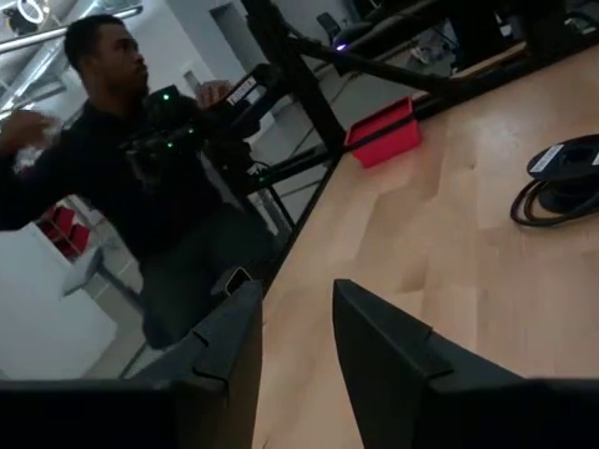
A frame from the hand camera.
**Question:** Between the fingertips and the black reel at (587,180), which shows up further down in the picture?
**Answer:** the fingertips

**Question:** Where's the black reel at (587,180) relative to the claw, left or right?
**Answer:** right

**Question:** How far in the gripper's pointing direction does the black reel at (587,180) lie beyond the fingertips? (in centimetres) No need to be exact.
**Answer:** 21

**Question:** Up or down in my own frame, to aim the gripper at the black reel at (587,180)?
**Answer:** down

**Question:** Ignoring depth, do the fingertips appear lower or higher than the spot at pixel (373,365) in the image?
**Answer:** higher

